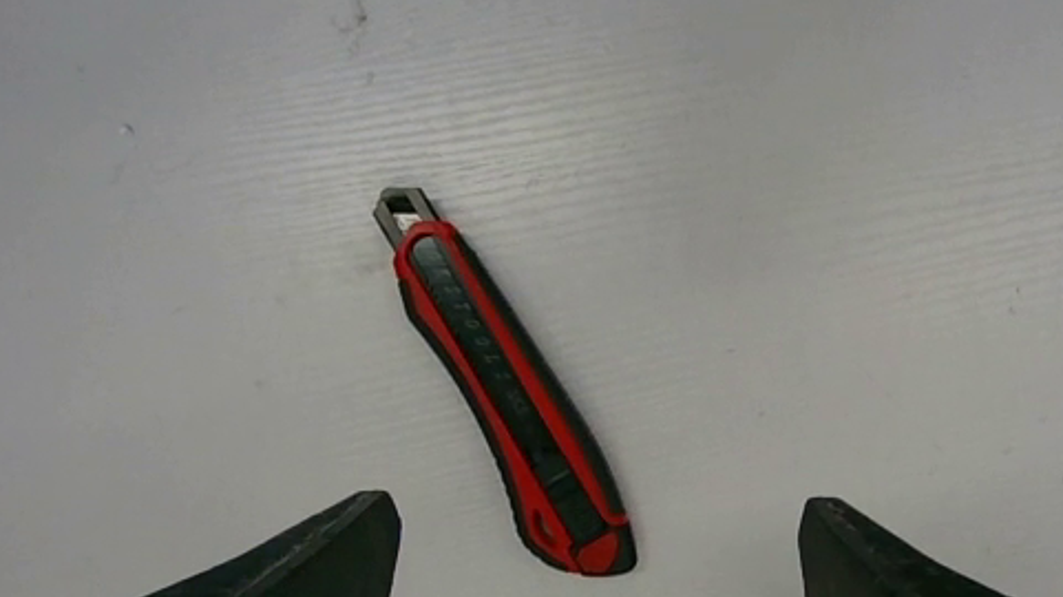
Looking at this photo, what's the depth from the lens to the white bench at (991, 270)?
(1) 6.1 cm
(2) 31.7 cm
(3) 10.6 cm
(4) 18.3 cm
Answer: 2
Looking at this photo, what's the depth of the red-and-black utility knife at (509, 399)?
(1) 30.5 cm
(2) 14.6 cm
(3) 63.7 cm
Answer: 1
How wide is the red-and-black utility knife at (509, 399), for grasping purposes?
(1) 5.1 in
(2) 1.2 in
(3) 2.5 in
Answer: 2
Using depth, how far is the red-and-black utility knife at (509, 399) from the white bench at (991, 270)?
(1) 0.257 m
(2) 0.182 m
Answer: 2
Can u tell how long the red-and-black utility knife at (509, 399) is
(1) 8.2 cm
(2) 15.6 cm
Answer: 2
